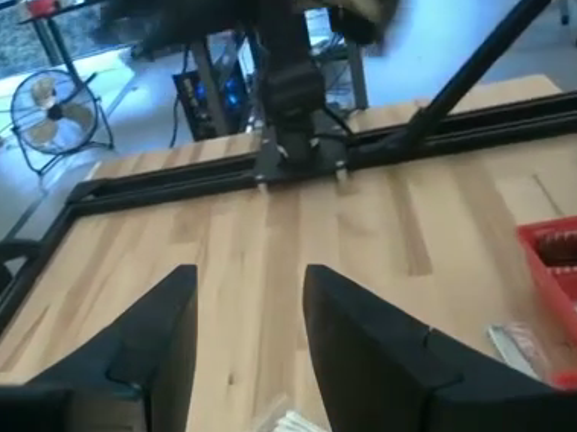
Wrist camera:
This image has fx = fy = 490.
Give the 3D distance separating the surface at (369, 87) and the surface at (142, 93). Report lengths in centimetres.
The 3D distance between the surface at (369, 87) and the surface at (142, 93) comes to 193.4 centimetres.

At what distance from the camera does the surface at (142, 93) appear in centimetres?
The surface at (142, 93) is at a depth of 385.1 centimetres.

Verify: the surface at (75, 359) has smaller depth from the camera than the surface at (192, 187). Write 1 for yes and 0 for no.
1

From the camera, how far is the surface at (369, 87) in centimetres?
In this image, the depth of the surface at (369, 87) is roughly 284.2 centimetres.

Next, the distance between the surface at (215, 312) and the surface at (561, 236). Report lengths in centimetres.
The distance separating the surface at (215, 312) and the surface at (561, 236) is roughly 31.8 centimetres.

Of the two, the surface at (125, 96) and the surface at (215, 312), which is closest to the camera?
Comparing how far the surface at (125, 96) and the surface at (215, 312) are from the camera, the nearer is the surface at (215, 312).

